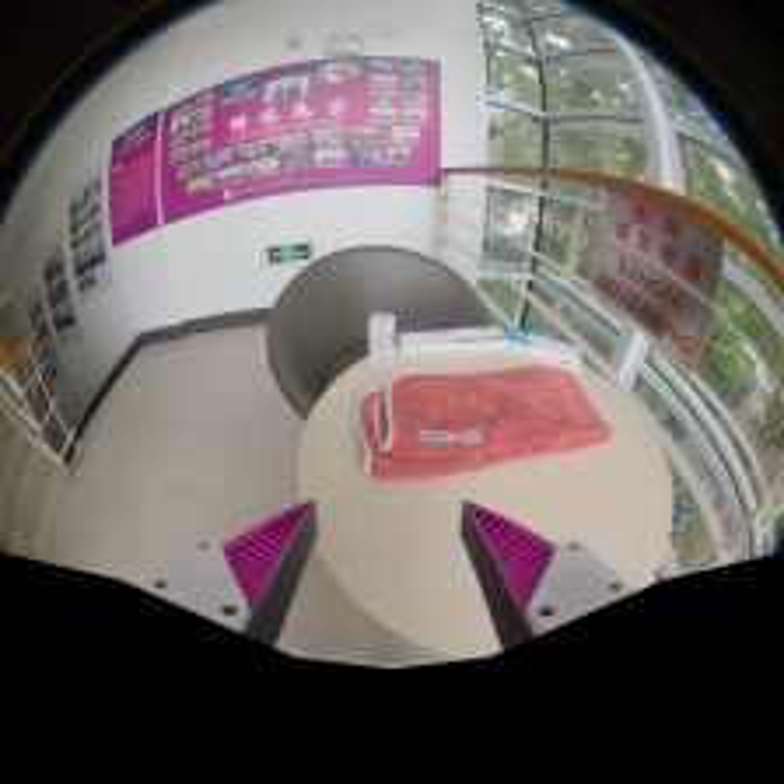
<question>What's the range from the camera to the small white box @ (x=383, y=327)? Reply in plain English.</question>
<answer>It's roughly 52.1cm from the lens.</answer>
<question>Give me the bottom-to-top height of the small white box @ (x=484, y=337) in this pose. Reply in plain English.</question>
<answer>I'd say 1.7cm.</answer>
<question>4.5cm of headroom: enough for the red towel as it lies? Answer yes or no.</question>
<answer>yes</answer>
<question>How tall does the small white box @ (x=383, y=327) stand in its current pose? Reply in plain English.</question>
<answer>It stands 6.8cm high.</answer>
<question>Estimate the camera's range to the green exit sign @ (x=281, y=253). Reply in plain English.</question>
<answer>Its depth is about 207.0cm.</answer>
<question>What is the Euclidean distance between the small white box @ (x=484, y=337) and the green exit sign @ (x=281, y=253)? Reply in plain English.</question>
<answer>It comes to 203.3cm.</answer>
